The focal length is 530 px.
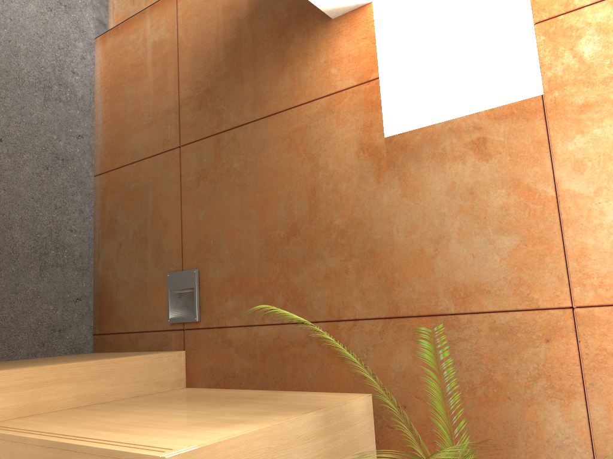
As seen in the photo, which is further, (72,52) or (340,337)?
(72,52)

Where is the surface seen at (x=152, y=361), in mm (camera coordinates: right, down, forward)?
(-727, 625, 2503)

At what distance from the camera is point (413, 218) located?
2.02 meters

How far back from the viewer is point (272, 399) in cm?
206

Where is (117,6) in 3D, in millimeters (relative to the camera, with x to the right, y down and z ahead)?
(-1260, -1483, 3530)

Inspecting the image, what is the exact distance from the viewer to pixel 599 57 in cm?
170

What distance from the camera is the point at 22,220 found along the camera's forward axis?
114 inches

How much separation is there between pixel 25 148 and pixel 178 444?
2.27 metres

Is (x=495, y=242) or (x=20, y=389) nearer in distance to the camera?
(x=495, y=242)

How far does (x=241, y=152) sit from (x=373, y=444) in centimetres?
144

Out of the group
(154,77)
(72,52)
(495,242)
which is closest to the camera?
(495,242)

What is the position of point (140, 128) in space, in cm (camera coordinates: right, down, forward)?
(-96, -59, 308)

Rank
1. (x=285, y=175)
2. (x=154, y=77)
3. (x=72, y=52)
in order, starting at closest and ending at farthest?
(x=285, y=175) → (x=154, y=77) → (x=72, y=52)

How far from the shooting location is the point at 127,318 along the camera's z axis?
117 inches

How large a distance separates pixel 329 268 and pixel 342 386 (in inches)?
18.9

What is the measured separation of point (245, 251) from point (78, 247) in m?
1.25

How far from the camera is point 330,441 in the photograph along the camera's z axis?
178 cm

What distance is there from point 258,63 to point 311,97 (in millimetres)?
399

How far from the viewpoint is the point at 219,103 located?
2710 millimetres

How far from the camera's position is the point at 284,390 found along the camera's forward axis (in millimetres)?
2291

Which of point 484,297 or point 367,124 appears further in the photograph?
point 367,124

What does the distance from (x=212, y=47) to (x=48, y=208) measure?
1.31 meters

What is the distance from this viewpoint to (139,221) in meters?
3.00
